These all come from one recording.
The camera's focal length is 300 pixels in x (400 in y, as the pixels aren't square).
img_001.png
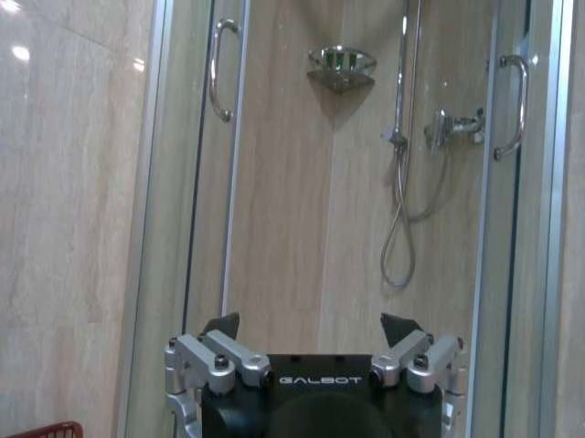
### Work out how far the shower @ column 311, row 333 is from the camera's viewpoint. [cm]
139.9 centimeters

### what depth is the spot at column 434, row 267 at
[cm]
106.4 centimeters

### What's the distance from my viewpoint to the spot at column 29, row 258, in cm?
76.4 centimeters

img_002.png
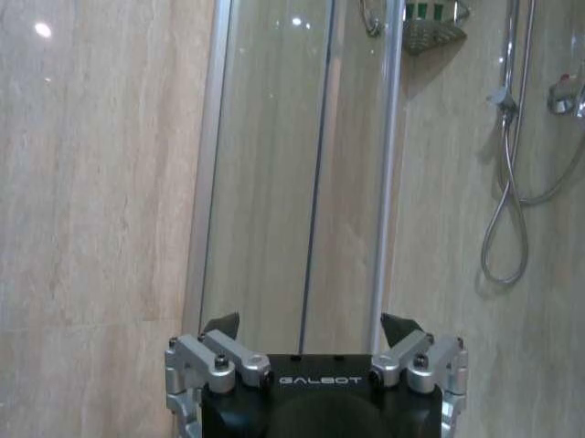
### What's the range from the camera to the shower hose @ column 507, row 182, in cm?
95.8 centimeters

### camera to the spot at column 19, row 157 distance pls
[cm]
52.6 centimeters

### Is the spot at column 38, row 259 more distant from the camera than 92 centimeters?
no

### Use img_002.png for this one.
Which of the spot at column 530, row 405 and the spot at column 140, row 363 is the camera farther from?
the spot at column 530, row 405

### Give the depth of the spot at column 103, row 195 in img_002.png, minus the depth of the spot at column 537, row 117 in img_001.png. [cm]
-26.4 centimeters

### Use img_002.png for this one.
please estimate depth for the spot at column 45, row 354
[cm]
56.4 centimeters

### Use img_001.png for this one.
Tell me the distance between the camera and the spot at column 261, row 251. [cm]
122.0 centimeters

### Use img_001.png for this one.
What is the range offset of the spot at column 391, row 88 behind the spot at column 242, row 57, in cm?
66.6 centimeters

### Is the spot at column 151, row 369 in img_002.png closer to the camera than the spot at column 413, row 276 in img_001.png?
yes

